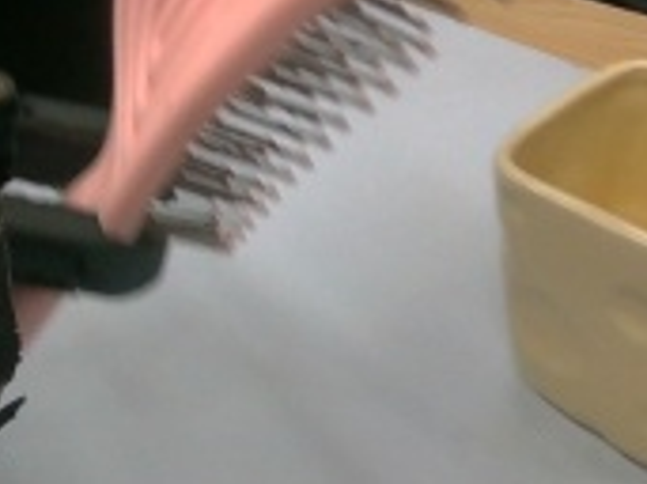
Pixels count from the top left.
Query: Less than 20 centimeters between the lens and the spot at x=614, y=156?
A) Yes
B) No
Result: B)
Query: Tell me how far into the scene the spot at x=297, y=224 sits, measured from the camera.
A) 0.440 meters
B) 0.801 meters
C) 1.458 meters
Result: A)
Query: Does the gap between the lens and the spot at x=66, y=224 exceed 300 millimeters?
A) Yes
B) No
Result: B)
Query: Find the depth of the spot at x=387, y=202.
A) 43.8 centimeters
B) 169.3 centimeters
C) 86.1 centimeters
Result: A)
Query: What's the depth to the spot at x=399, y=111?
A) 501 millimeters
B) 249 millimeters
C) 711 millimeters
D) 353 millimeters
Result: A)
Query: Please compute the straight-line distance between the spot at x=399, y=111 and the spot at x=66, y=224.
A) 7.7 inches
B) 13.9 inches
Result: B)
